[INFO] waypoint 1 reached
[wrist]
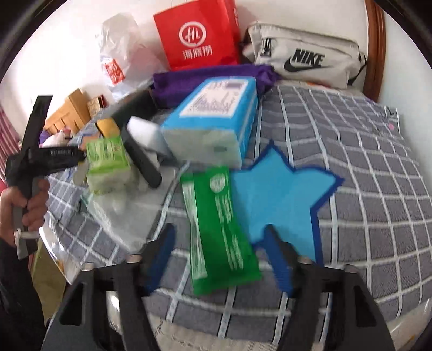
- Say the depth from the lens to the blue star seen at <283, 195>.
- about 15.0 centimetres
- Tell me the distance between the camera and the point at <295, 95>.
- about 28.6 centimetres
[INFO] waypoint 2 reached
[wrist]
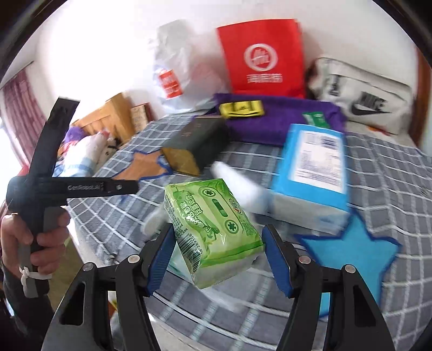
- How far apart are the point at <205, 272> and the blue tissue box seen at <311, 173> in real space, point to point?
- about 15.3 centimetres
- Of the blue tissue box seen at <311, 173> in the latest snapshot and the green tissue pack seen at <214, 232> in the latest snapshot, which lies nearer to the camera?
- the green tissue pack
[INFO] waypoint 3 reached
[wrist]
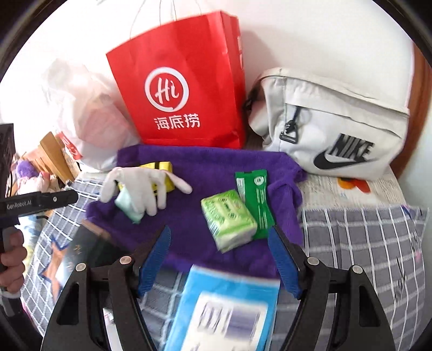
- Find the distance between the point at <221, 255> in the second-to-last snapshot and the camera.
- about 8.8 centimetres
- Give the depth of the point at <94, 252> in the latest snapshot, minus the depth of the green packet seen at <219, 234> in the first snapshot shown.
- 3.2 centimetres
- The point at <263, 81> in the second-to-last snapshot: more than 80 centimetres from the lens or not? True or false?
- false
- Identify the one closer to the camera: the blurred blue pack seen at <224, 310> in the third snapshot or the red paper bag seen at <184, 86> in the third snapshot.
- the blurred blue pack
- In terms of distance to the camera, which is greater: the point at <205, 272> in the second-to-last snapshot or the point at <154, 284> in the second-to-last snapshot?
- the point at <205, 272> in the second-to-last snapshot
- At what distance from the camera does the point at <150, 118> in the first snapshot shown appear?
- about 31.3 centimetres
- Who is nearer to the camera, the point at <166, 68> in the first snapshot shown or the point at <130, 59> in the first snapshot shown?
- the point at <130, 59> in the first snapshot shown
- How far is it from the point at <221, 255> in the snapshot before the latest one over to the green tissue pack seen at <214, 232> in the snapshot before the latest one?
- about 1.5 centimetres
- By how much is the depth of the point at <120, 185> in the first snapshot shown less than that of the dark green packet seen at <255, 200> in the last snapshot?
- 7.3 centimetres
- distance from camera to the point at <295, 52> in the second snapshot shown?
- about 29.4 centimetres
